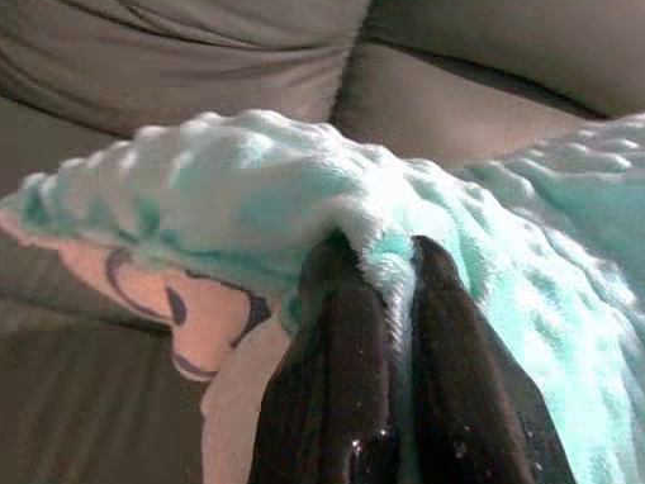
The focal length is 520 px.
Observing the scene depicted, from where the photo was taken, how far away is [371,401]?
61mm

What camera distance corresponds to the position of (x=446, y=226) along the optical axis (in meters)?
0.12

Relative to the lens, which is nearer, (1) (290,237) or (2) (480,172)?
(1) (290,237)

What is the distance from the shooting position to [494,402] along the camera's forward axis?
2.40 inches

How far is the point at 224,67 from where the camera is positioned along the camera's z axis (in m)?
0.70

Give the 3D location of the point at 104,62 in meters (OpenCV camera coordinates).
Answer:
(-0.279, -0.230, 0.669)

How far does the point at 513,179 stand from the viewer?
7.64 inches

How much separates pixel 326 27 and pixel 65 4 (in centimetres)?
33.2

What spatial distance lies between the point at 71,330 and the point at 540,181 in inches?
17.44

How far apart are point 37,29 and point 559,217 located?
0.69 m

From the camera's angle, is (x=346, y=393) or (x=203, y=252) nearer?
(x=346, y=393)

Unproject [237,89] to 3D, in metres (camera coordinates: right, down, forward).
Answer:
(-0.117, -0.210, 0.715)

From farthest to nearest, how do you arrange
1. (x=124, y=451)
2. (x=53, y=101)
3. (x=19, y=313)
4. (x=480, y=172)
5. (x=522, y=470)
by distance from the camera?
(x=53, y=101)
(x=19, y=313)
(x=124, y=451)
(x=480, y=172)
(x=522, y=470)

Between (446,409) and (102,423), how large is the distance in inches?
17.08

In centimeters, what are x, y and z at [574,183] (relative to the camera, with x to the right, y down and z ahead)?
(9.3, -2.2, 18.5)

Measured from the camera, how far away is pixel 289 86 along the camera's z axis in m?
0.74

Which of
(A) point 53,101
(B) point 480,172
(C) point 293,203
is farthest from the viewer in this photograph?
(A) point 53,101

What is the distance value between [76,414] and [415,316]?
1.413ft

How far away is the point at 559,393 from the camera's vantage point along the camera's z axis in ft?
0.35

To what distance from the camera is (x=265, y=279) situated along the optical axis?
4.72 inches

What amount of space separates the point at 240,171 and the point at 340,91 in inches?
27.63

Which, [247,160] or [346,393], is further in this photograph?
[247,160]

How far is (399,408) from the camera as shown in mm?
68
